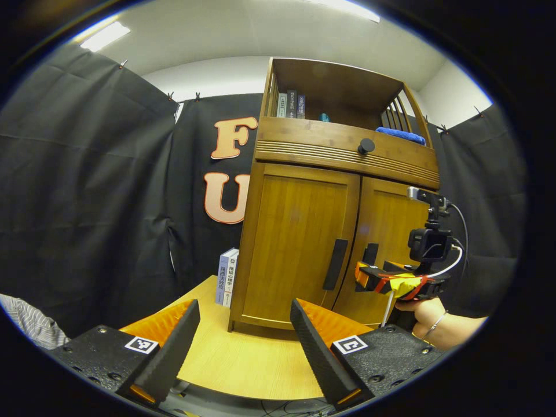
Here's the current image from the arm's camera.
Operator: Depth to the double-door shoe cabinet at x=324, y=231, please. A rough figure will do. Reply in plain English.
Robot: Seen from the camera, the double-door shoe cabinet at x=324, y=231 lies at a depth of 45 cm.
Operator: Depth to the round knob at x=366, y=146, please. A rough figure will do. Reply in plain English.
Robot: Seen from the camera, the round knob at x=366, y=146 lies at a depth of 40 cm.
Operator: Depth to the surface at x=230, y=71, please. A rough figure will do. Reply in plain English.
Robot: Seen from the camera, the surface at x=230, y=71 lies at a depth of 103 cm.
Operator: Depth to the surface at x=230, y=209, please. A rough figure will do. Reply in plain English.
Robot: Seen from the camera, the surface at x=230, y=209 lies at a depth of 105 cm.
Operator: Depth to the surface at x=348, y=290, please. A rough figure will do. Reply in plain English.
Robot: Seen from the camera, the surface at x=348, y=290 lies at a depth of 44 cm.
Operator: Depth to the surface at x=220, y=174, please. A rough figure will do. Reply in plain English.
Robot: Seen from the camera, the surface at x=220, y=174 lies at a depth of 105 cm.
